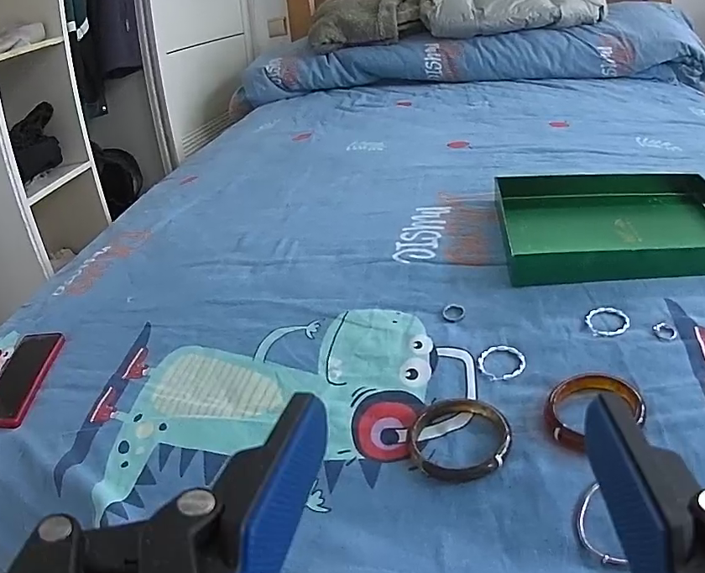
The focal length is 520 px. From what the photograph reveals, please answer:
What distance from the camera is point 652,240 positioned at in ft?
1.69

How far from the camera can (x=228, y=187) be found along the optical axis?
0.92m

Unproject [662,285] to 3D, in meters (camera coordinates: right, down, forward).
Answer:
(0.304, 0.001, 0.443)

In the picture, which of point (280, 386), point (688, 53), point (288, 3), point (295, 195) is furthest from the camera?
point (288, 3)

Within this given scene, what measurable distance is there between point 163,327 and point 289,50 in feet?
4.43

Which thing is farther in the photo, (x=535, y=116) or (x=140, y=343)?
(x=535, y=116)

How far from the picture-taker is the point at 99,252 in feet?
2.62

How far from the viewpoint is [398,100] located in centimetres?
134.1

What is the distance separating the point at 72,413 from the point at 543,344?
462 millimetres

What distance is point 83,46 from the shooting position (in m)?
1.28

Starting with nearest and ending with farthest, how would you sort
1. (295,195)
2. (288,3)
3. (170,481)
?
(170,481) < (295,195) < (288,3)

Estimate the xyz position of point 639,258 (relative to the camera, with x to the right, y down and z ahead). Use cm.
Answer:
(27.9, -2.6, 44.9)

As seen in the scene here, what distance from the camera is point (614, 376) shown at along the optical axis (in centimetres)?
35.6

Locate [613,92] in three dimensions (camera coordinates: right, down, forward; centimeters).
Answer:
(70.2, -53.8, 121.3)

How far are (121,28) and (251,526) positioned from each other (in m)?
1.68

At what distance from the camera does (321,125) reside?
3.907ft

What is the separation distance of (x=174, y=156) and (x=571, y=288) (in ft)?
5.03

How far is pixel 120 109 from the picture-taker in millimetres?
1611

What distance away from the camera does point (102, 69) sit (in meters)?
1.35

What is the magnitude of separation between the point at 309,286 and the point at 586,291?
0.29m

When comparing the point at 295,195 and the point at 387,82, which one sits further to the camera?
the point at 387,82

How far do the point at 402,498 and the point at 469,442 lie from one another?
66mm

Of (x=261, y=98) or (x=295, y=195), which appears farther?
(x=261, y=98)
